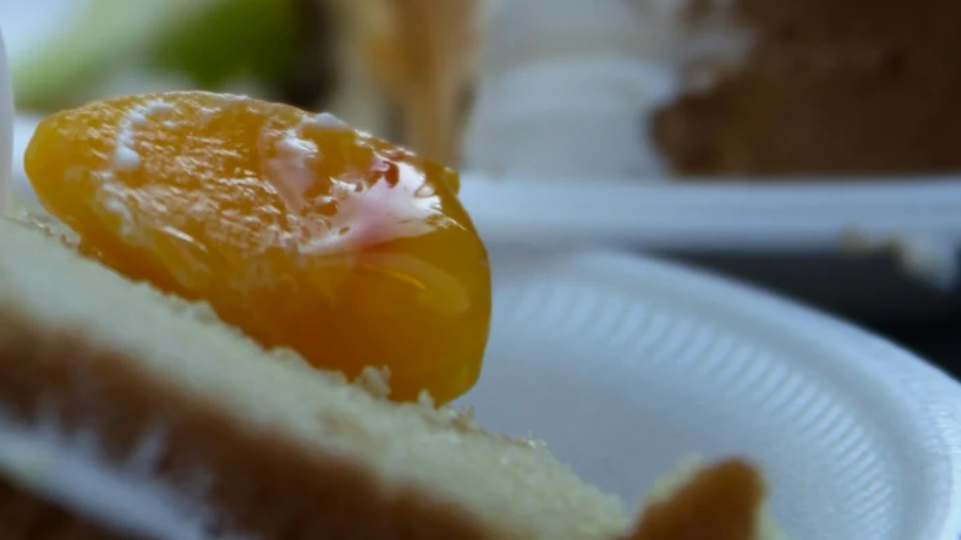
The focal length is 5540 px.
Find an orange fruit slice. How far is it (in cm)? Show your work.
Location: (279, 230)
Opposite edges: (37, 129), (485, 319)
Apparent span = √((485 − 37)² + (319 − 129)²) = 487 px
Actual span ≈ 3.5 cm
Depth = focal length × actual span ÷ apparent span = 5540 × 3.5 ÷ 487 = 39.8 cm
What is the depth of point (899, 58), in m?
0.477
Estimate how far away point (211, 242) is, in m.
0.399
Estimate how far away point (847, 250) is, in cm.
44.9
